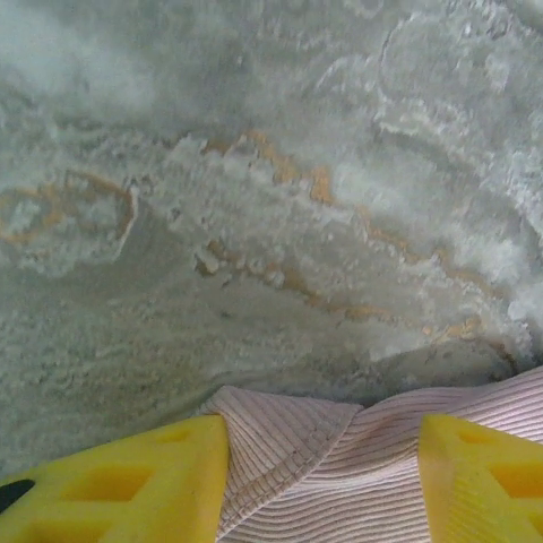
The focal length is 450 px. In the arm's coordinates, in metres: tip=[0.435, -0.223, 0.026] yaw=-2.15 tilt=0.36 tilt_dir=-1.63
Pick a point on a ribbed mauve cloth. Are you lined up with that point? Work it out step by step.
Ribbed mauve cloth: pixel (324, 470)
Going straight down, the gripper lands at: (321, 439)
Offset right in the image ≈ 0.001 m
Offset up in the image ≈ -0.009 m
Image right, in the arm's axes = (cos(yaw), sin(yaw)) = (cos(-2.15), sin(-2.15)) = (-0.547, -0.837)
Image up, in the arm's axes = (-sin(yaw), cos(yaw)) = (0.837, -0.547)
Move = offset right × image right + offset up × image up = 0.001 × (-0.547, -0.837) + (-0.009) × (0.837, -0.547) = (-0.008, 0.004) m
Target = tip + move = (0.435, -0.223) + (-0.008, 0.004) = (0.427, -0.219) m
Distance to move = √((-0.008)² + 0.004²) = 0.009 m
Lined up (within 0.02 m)? 0.009 < 0.02, so yes
